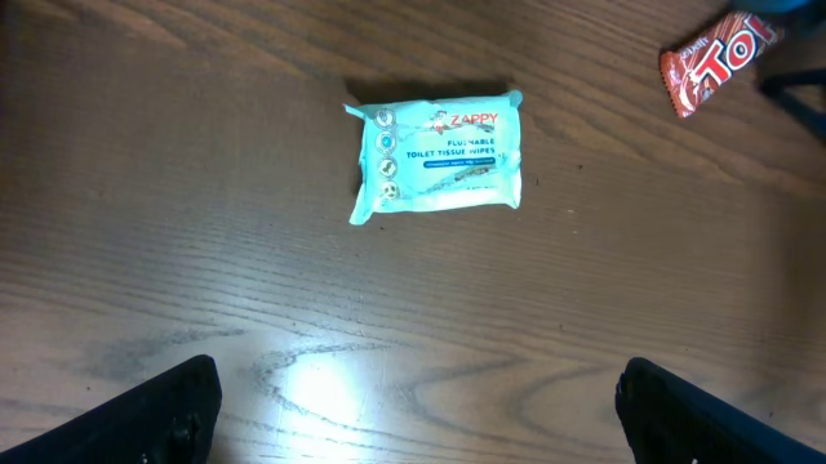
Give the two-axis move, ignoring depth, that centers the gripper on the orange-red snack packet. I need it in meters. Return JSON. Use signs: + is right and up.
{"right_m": 0.228, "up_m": 0.046}
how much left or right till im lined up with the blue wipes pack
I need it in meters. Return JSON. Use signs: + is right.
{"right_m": 0.017}
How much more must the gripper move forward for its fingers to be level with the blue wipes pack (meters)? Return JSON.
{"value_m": 0.197}
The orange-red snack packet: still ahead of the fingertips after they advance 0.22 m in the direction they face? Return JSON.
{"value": true}
